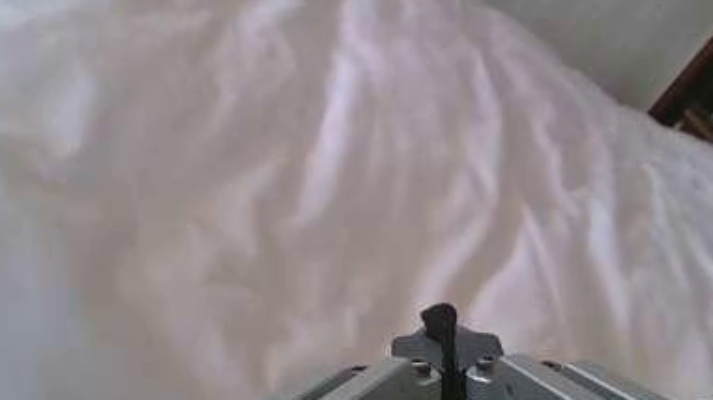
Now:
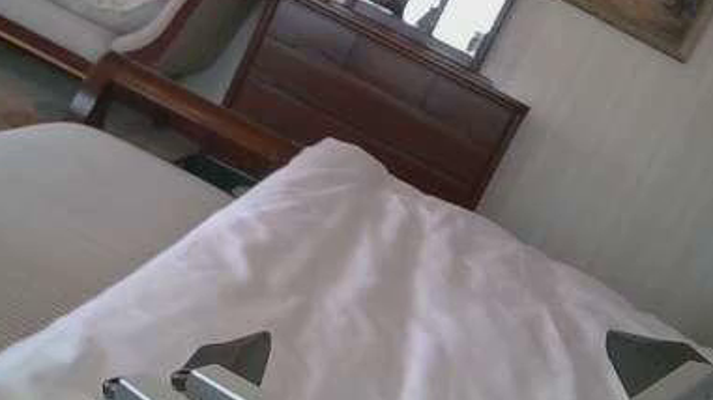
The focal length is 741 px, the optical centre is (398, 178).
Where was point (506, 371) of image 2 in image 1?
[434, 112]
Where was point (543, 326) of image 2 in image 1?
[474, 69]
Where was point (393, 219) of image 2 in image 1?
out of view
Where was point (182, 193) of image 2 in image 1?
out of view
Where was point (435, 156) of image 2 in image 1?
out of view
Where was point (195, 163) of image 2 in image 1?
out of view
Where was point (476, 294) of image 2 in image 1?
[407, 30]
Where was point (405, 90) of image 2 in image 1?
out of view
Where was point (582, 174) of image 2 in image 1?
out of view
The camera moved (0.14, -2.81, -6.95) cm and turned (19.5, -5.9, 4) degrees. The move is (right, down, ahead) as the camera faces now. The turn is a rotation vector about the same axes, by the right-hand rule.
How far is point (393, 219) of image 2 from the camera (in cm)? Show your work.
Same point in image 1: out of view, so can't triangulate
Depth by eye ≈ 123.5 cm
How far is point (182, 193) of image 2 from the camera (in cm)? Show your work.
Same point in image 1: out of view, so can't triangulate
Depth by eye ≈ 140.8 cm
